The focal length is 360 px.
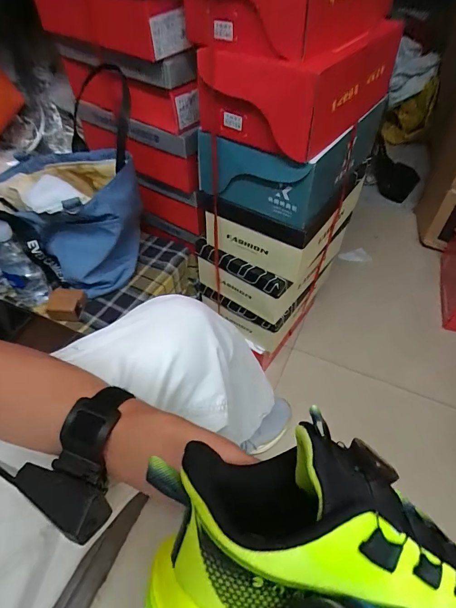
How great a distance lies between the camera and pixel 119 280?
71.8 centimetres

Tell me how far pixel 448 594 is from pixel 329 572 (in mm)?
60

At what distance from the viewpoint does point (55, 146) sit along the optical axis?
83.7cm

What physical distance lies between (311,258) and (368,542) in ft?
1.913

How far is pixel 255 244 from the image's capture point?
0.669 m

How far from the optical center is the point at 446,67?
1.439m

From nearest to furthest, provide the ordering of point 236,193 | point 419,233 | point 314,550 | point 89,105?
point 314,550 < point 236,193 < point 89,105 < point 419,233

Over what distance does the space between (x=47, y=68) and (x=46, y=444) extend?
0.819 meters

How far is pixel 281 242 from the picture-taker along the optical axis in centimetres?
61.9

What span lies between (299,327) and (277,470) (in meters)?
0.842

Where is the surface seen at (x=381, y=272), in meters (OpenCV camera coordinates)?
(0.488, -0.101, 1.148)

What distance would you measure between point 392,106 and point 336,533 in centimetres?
182.6

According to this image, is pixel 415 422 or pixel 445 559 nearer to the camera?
pixel 445 559

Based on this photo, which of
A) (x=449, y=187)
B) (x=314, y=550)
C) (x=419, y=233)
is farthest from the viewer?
(x=419, y=233)

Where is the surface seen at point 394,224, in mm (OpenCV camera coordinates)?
(574, -274, 1249)

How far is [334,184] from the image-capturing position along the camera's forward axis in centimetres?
61.2

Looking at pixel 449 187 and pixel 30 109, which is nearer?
pixel 30 109

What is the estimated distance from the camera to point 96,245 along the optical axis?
0.668m

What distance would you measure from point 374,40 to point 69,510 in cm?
63.6

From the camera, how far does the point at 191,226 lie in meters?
0.797

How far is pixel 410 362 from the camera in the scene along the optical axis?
949 mm

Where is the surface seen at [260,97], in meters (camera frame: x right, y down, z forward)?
(0.050, -0.321, 0.564)

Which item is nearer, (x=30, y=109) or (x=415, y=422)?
(x=30, y=109)
